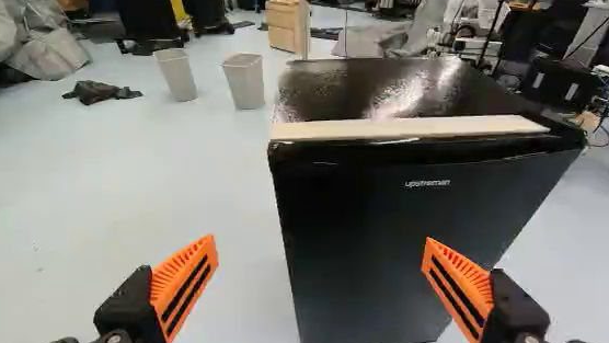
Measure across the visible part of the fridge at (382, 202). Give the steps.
Physical size ~ 46.1 cm
Endpoints: (277, 206), (545, 198)
Apparent size = sqrt((545 - 277)**2 + (206 - 198)**2) = 268 px
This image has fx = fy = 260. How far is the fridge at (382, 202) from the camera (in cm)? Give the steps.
Depth = focal length * physical size / apparent size = 260 * 46.1 / 268 = 44.7 cm
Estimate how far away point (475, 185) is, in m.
0.418
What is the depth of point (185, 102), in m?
2.365
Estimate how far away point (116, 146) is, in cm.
181.0
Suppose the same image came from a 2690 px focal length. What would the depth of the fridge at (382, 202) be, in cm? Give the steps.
Depth = focal length * physical size / apparent size = 2690 * 46.1 / 268 = 462.7 cm
